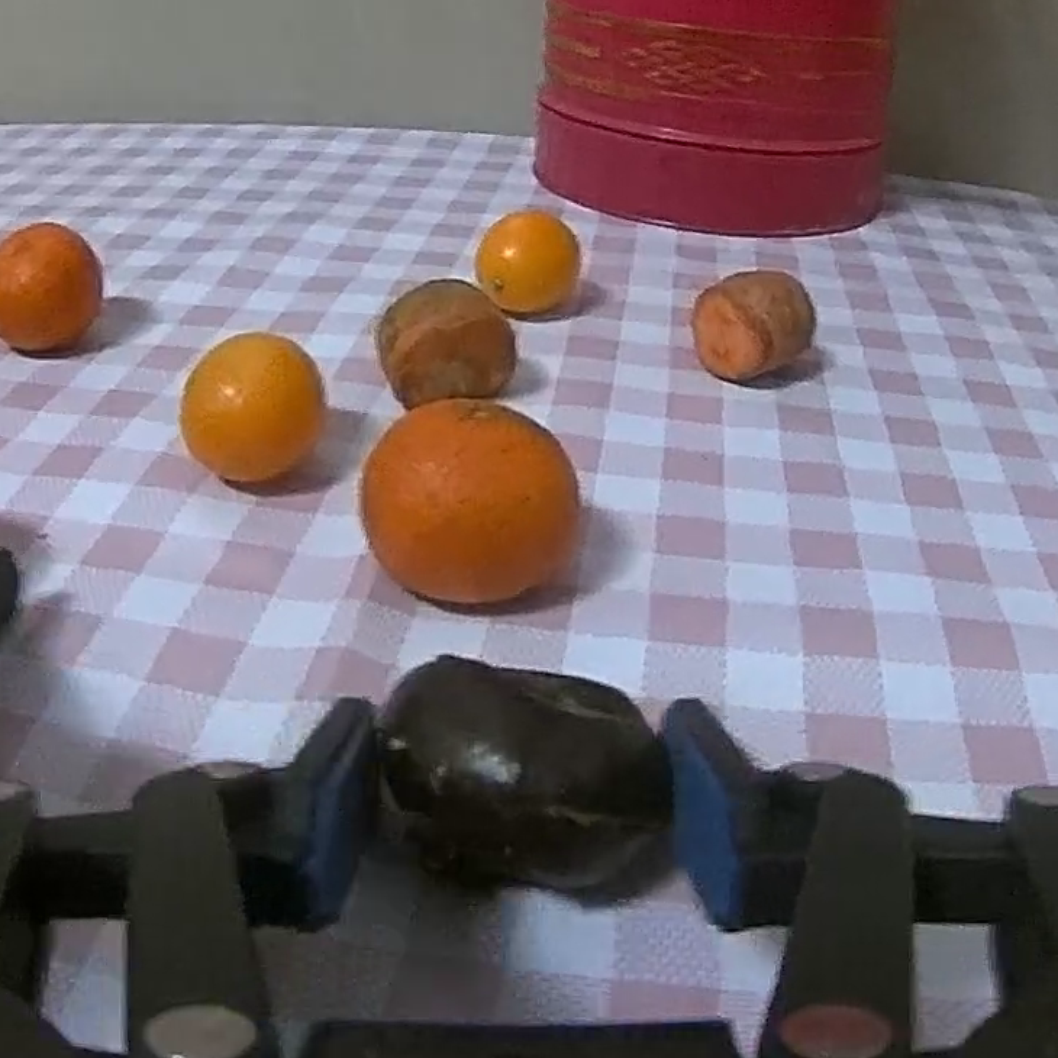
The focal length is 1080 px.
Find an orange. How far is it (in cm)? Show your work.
Location: (471, 497)
Opposite edges: (360, 502), (580, 502)
Apparent size = 580 - 360 = 220 px
Real size ≈ 4.1 cm
Distance from the camera = focal length * real size / apparent size = 1080 * 4.1 / 220 = 20.1 cm
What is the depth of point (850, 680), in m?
0.193
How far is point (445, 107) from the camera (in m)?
0.547
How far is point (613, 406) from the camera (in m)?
0.283
